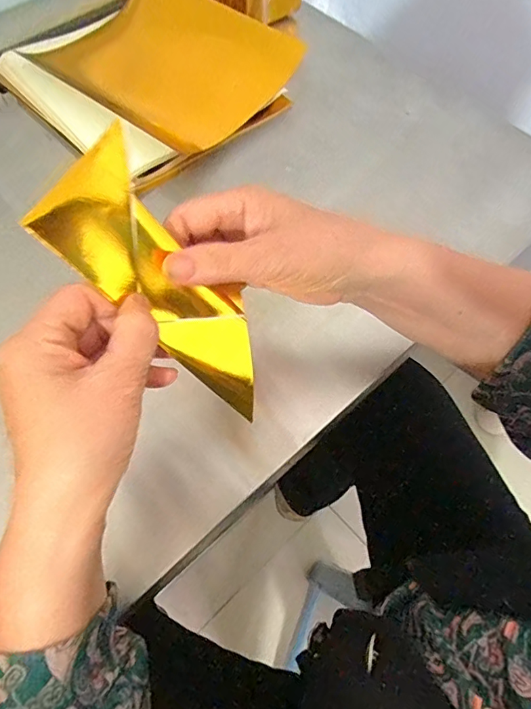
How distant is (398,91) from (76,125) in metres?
0.35

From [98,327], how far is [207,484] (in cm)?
24.6

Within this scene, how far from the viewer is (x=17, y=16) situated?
1.848 ft

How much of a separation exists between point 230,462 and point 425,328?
24.1 centimetres

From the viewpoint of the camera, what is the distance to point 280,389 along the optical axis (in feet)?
1.55

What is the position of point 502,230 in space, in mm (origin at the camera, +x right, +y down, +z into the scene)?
(235, -122, 470)

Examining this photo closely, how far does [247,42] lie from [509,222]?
0.32 m

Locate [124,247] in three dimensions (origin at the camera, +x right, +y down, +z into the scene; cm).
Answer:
(-7.6, -5.8, 25.6)

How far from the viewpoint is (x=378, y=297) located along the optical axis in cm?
30.2

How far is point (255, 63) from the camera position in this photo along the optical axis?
486 millimetres

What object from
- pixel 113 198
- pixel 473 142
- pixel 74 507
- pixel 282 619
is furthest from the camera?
pixel 282 619

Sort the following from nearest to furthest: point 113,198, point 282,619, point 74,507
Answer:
point 74,507 < point 113,198 < point 282,619

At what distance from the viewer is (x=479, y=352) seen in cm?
32.2

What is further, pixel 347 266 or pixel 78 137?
pixel 78 137

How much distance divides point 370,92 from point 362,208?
0.13 metres

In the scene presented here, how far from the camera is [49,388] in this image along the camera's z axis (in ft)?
0.71

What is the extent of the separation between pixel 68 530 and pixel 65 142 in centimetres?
42.5

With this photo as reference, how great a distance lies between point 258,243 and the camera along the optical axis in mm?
258

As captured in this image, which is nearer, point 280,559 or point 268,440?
point 268,440

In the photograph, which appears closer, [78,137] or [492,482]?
[78,137]

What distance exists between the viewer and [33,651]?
201mm

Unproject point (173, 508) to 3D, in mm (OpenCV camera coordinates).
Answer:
(-87, 145, 449)

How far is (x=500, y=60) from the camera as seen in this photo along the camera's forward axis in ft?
2.57
